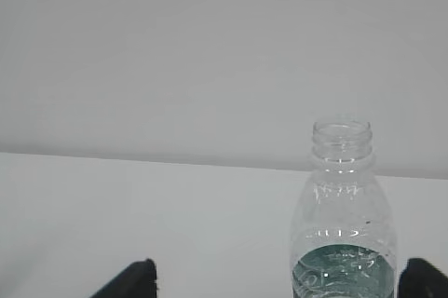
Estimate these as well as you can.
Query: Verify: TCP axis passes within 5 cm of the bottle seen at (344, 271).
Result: No.
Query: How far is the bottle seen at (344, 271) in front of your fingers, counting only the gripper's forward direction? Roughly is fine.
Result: 0.10 m.
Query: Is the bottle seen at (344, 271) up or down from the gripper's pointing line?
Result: Down.
